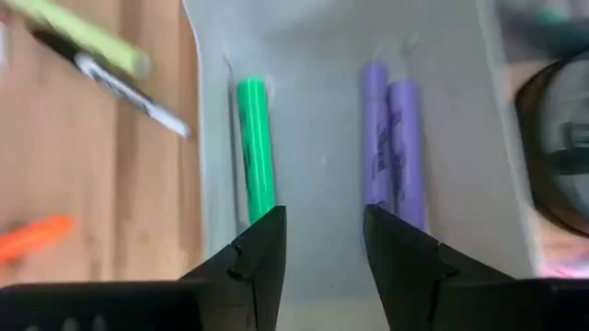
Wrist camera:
1. Can you tell me the distance from the gripper's fingers to the orange marker at pixel column 43, row 233?
[A] 19.2 cm
[B] 35.8 cm
[C] 10.3 cm
[D] 5.5 cm
A
2. What's the spacing between the jaw tips and the purple marker at pixel column 377, row 169?
[A] 13.5 cm
[B] 8.3 cm
B
